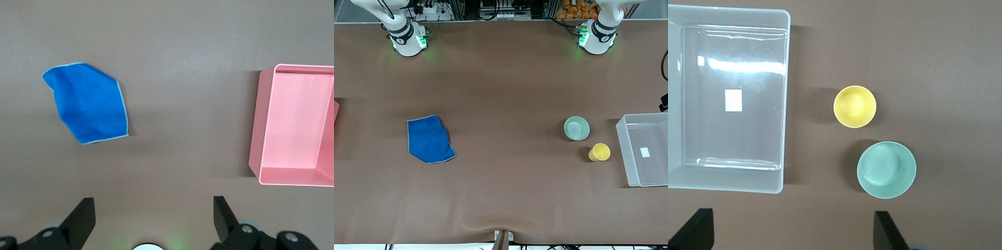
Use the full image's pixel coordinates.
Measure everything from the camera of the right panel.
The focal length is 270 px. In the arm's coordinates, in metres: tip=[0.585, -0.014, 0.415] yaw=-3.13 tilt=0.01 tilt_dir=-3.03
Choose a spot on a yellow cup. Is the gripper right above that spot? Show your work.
Yellow cup: at (854, 106)
Going straight down, the gripper lands at: (805, 135)
Gap right in the image ≈ 0.104 m
Gap up in the image ≈ 0.061 m
Image right, in the arm's axes = (cos(yaw), sin(yaw)) = (cos(-3.13), sin(-3.13)) = (-1.000, -0.012)
Image up, in the arm's axes = (-sin(yaw), cos(yaw)) = (0.012, -1.000)
Move = gap right × image right + gap up × image up = 0.104 × (-1.000, -0.012) + 0.061 × (0.012, -1.000) = (-0.103, -0.062) m
Target = tip + move = (0.585, -0.014) + (-0.103, -0.062) = (0.482, -0.076) m
Distance to move = √((-0.103)² + (-0.062)²) = 0.120 m
Lined up (within 0.02 m)? 0.120 ≥ 0.02, so no
